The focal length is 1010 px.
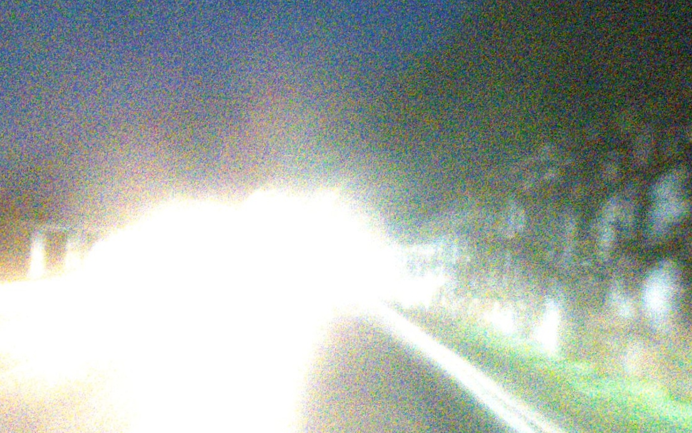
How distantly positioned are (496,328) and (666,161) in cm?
683

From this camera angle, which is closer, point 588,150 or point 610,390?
point 610,390

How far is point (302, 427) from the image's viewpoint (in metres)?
8.87

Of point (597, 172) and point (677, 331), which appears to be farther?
point (597, 172)

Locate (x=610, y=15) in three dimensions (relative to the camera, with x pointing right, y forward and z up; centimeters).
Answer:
(632, 2423, 454)

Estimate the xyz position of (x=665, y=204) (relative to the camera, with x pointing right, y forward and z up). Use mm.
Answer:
(3323, 10534, 117)

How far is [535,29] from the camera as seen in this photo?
29.2 meters

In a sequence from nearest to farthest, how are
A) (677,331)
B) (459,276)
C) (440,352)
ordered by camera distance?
(677,331)
(440,352)
(459,276)

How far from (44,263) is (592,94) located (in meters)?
15.2

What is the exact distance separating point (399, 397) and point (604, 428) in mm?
2974

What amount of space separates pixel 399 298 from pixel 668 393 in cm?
2172

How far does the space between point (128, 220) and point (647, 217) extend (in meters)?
35.1

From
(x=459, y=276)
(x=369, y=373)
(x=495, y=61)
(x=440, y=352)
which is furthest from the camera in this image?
(x=495, y=61)

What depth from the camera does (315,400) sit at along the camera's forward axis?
35.1 feet

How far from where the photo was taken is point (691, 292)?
9.26 meters

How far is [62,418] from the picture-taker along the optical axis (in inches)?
335

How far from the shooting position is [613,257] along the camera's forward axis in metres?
11.7

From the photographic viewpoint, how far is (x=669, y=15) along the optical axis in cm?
2357

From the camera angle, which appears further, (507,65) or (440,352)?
(507,65)

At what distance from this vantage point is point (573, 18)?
83.9ft

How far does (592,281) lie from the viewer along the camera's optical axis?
12.6 meters

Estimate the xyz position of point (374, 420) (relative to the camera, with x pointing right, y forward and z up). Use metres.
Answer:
(0.26, 9.23, -1.79)

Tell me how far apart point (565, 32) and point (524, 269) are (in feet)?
37.5
